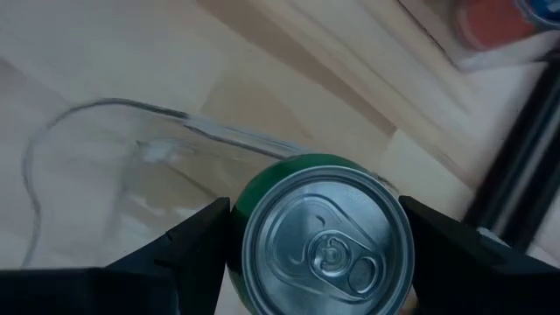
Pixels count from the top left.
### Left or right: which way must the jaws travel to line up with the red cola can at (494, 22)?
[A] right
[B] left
[A]

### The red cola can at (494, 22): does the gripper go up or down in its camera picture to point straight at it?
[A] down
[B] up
[B]

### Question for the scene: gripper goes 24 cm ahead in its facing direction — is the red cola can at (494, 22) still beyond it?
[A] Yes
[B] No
[B]

